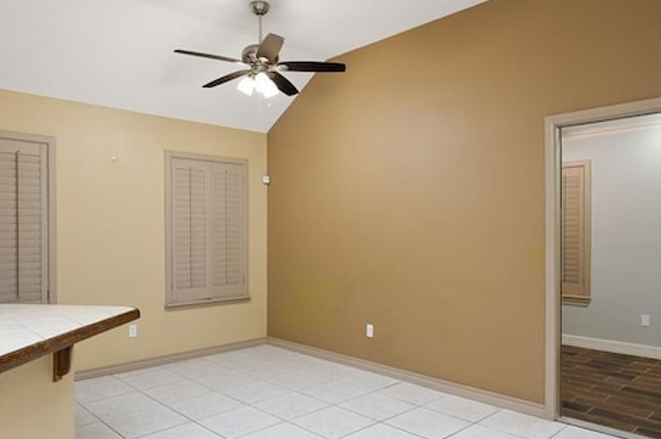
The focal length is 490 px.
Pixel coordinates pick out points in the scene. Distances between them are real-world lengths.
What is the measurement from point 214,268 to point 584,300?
4.42m

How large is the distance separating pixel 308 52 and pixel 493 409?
3756 millimetres

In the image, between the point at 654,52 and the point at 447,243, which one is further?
the point at 447,243

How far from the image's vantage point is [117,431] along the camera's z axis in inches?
131

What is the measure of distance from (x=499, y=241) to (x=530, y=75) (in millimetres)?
1279

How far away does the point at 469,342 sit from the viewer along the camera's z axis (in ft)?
13.1

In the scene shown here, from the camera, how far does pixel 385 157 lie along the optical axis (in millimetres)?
4718

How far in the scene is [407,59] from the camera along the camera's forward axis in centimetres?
455

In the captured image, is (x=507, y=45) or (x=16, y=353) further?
(x=507, y=45)

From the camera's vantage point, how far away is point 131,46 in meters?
4.34

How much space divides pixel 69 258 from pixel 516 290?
3.95 m

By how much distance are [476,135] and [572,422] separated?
7.55 feet

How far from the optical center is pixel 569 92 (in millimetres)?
3525

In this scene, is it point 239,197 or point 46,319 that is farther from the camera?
point 239,197

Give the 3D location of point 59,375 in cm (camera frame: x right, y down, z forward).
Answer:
(-142, 82, 251)

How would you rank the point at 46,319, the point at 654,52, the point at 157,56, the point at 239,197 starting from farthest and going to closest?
the point at 239,197
the point at 157,56
the point at 654,52
the point at 46,319

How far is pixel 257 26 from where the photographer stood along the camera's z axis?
439cm

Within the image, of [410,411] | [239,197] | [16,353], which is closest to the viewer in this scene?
[16,353]

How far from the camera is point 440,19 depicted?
4.31 meters

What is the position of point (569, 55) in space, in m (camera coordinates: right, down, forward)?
(1.70, -1.16, 3.53)

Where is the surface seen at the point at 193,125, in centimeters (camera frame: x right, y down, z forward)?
(-152, -103, 544)

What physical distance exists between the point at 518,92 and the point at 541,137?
0.41m

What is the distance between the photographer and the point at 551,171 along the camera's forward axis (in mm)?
3576
